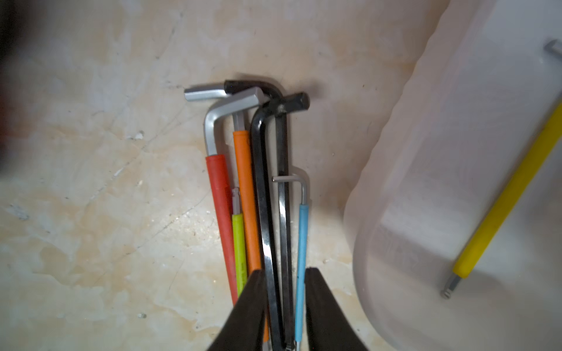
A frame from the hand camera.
How far does the camera sit from point [209, 44] (mm)? Roughly is fine. Spell it out.
Answer:
One hundred forty-five millimetres
Checking: how far is point [209, 44] from point [308, 28] (mm)? Roughly is fine. Spell it out.
Answer:
Seventy-three millimetres
How far does the camera sit from point [465, 264] (mm)? Roughly is fine. Spell it out.
Answer:
One hundred fifty-three millimetres
Determine the distance from point [250, 224] to point [69, 90]. Use mm. Roughly is fine. Spell it out.
Answer:
One hundred sixty-eight millimetres
how far away is point [52, 152] from the camera in this shot
Use mm. Roughly is fine. Spell it out.
Answer:
One hundred fifty-six millimetres
What's the camera depth reading for point [250, 224] (mm)? Roughly is fine. Spell it out.
Answer:
One hundred fifty millimetres
